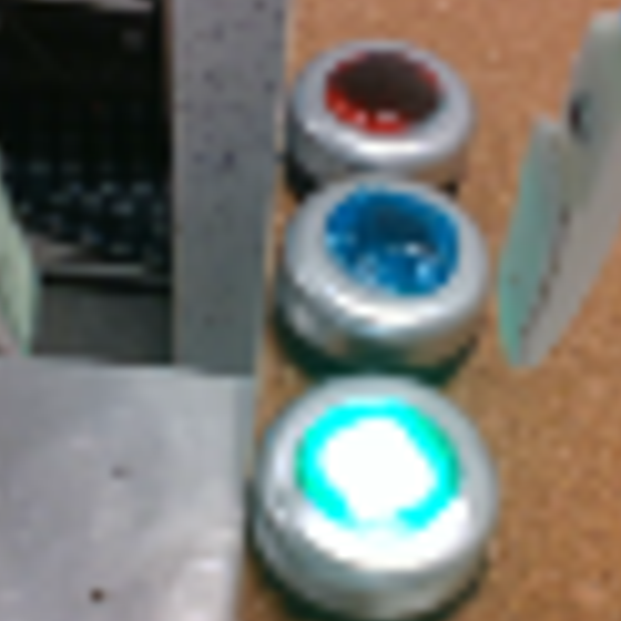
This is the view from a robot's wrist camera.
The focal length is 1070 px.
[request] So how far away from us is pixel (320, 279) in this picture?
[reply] About 0.328 meters.
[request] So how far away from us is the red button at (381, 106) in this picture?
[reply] About 0.384 meters.
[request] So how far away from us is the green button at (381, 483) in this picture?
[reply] About 0.287 meters.
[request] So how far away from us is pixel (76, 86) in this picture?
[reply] About 1.849 meters.
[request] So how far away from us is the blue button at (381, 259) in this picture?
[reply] About 0.337 meters.
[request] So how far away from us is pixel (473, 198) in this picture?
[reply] About 0.412 meters.
